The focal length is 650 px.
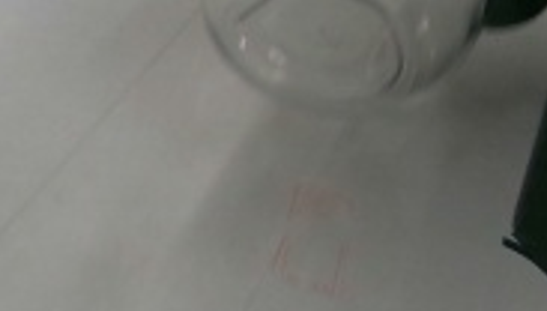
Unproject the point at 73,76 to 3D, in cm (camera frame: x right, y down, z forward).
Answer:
(-9.1, -3.6, 28.7)

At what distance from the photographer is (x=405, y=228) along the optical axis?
0.270 metres

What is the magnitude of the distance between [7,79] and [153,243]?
10.7cm

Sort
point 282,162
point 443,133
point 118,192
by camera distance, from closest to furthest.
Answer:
point 118,192, point 282,162, point 443,133

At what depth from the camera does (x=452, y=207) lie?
28.3cm

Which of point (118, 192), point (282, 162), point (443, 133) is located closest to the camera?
point (118, 192)

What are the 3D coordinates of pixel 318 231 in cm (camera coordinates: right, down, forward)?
(1.6, 3.0, 26.1)

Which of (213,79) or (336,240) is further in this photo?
(213,79)

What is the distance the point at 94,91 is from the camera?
0.929 feet

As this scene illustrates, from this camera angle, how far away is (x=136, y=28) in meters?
0.314

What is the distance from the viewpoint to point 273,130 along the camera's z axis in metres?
0.290

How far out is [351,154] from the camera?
11.40 inches

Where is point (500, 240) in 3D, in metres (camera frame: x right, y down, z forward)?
(0.088, 0.034, 0.277)

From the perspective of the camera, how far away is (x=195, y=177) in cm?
26.5

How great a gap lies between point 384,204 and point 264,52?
0.096m

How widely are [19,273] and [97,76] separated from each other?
10.4 centimetres

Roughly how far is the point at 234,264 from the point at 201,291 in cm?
1.7

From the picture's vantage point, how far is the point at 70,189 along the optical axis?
0.249 metres

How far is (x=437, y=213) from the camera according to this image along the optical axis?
0.279 metres

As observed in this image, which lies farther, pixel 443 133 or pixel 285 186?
pixel 443 133

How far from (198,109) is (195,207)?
0.053 m

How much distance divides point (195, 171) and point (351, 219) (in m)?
0.065

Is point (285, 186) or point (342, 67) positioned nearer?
point (285, 186)
